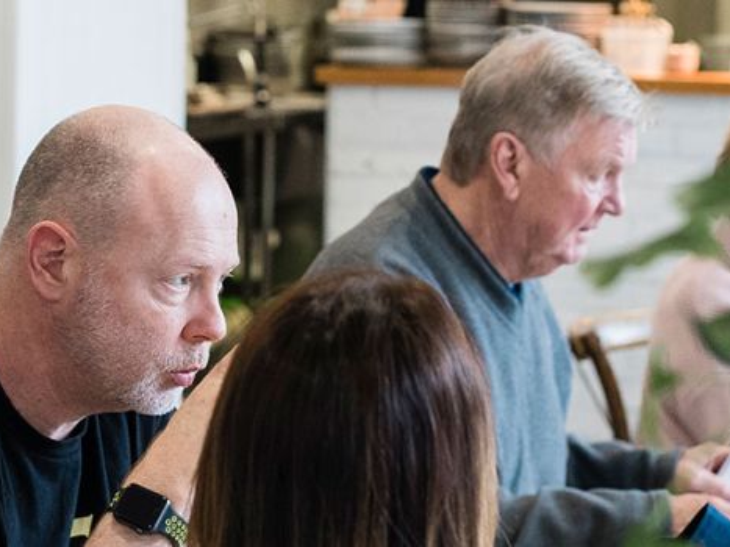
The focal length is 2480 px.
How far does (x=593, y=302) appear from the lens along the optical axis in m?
6.38

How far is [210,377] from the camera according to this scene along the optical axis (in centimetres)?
178

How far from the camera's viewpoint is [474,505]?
5.37 feet

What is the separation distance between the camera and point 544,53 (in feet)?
9.62

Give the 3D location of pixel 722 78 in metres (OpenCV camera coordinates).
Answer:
(0.91, -0.50, 6.41)

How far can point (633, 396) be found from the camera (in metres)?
6.40

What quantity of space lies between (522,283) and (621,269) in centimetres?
255

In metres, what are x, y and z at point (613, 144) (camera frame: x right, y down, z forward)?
(0.29, -0.15, 2.98)

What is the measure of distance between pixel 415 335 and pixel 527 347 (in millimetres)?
1412

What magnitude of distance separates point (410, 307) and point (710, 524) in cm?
67

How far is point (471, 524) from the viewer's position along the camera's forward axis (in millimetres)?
1635

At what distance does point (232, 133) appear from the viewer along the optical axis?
8.10 metres

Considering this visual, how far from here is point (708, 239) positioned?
509mm

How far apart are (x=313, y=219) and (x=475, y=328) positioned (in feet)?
20.1

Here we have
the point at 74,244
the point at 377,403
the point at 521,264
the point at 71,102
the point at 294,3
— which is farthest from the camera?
the point at 294,3

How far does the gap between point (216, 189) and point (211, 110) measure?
6071mm

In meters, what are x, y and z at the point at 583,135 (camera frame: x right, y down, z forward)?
(0.26, -0.16, 2.96)

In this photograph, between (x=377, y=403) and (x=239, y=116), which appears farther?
(x=239, y=116)

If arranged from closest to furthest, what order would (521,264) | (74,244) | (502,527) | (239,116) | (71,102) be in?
(74,244) < (502,527) < (521,264) < (71,102) < (239,116)

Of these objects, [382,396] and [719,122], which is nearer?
[382,396]

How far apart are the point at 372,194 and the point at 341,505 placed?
15.9 feet

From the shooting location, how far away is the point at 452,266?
290 cm

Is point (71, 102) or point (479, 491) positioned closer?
point (479, 491)
